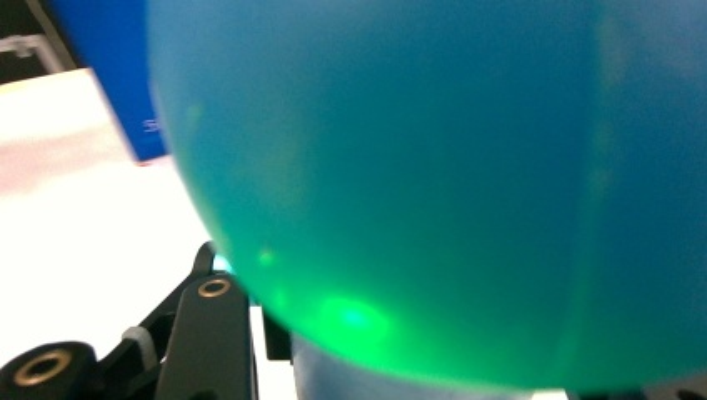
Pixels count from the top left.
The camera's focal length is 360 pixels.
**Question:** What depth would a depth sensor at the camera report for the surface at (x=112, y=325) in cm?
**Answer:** 19.6 centimetres

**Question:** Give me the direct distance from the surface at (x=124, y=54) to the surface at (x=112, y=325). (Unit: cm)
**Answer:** 18.2 centimetres

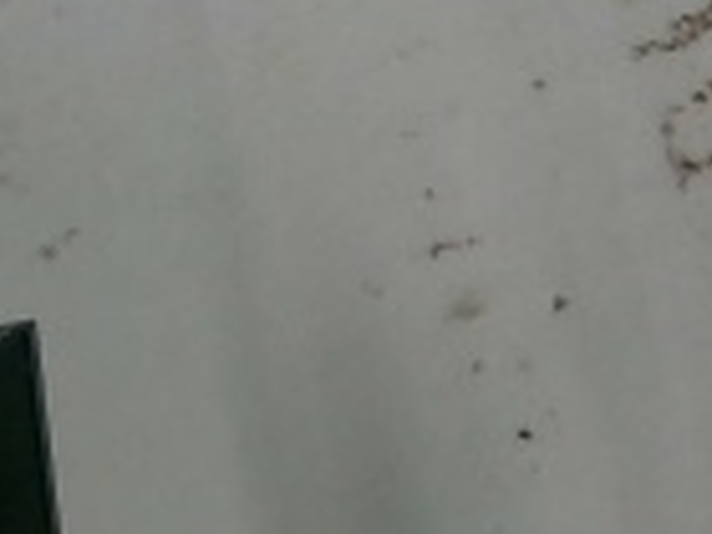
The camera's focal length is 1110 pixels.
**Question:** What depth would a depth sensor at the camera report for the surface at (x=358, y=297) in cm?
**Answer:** 18.0 centimetres

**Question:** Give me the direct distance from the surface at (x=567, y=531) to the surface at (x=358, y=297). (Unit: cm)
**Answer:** 5.0 centimetres

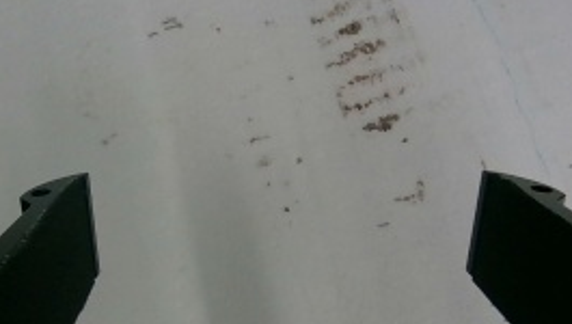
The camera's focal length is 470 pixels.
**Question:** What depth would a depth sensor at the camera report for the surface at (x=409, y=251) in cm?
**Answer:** 20.3 centimetres

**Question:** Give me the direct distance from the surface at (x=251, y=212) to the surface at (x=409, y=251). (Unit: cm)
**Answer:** 6.8 centimetres

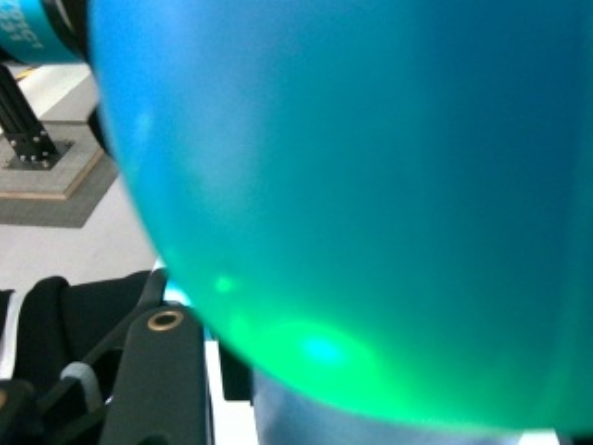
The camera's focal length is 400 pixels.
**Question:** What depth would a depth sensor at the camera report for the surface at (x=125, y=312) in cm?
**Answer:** 36.1 centimetres

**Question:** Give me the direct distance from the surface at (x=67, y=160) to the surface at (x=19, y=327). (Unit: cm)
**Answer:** 161.0 centimetres

